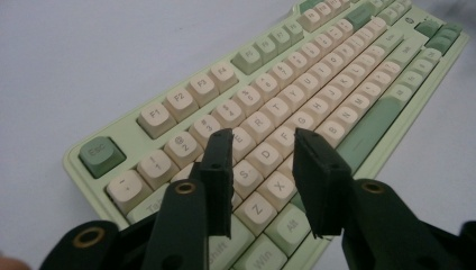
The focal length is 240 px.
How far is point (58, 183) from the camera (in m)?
0.160
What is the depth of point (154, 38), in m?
0.248
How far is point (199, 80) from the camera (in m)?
0.167
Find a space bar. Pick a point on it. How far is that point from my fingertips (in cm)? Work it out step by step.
Where the fingertips would meet: pixel (258, 151), depth ~ 11.4 cm
Space bar: pixel (356, 146), depth ~ 15.9 cm
Forward = object depth - fingertip depth = 15.9 - 11.4 = 4.5 cm
Right of the fingertips ~ 6.8 cm
Down from the fingertips ~ 0.0 cm
Straight-line distance = sqrt(forward**2 + right**2 + down**2) = sqrt(4.5**2 + 6.8**2 + 0.0**2) = 8.2 cm
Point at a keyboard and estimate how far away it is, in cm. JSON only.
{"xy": [338, 75], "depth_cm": 19.6}
